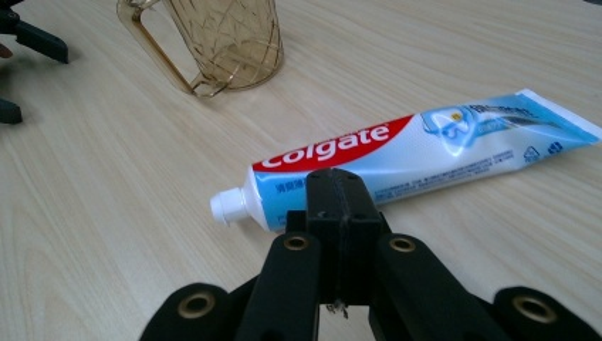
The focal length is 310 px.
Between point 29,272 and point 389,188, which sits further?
point 29,272

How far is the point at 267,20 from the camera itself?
22.2 cm

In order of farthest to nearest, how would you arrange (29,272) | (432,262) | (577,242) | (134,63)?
(134,63) → (29,272) → (577,242) → (432,262)

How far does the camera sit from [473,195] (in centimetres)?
17.1

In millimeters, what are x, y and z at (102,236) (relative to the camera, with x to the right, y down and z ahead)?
(-123, 41, 192)

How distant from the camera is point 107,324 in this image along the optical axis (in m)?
0.16

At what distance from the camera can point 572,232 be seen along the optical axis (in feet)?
0.50

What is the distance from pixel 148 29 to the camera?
12.84 inches

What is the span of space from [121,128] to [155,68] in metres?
0.07

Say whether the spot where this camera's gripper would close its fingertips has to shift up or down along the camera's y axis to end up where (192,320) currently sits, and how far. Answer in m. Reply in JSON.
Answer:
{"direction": "down", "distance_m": 0.019}

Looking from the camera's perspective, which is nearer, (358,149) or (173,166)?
(358,149)

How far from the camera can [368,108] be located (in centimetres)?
21.9

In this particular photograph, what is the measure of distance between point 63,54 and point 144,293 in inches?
10.51

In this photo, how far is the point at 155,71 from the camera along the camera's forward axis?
0.28 meters

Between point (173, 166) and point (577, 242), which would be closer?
point (577, 242)

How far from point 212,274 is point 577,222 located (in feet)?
0.63

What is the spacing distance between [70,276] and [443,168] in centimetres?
22.0

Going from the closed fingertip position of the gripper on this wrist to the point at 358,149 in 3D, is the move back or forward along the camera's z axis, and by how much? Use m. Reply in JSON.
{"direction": "forward", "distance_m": 0.049}

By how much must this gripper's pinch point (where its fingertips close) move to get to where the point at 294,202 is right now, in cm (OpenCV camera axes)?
(-1.2, 0.9, 4.0)

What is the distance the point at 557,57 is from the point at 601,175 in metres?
0.10

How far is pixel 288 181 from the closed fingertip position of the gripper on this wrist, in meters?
0.04

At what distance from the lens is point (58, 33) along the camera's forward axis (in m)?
0.35

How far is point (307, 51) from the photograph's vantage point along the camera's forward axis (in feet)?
0.87

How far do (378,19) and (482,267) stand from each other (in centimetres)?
22.6

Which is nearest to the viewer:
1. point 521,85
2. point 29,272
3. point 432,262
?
point 432,262

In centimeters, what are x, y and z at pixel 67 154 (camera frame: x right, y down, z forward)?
(-18.2, -1.3, 23.9)

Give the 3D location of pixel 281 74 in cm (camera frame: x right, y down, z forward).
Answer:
(-1.5, -7.9, 25.4)
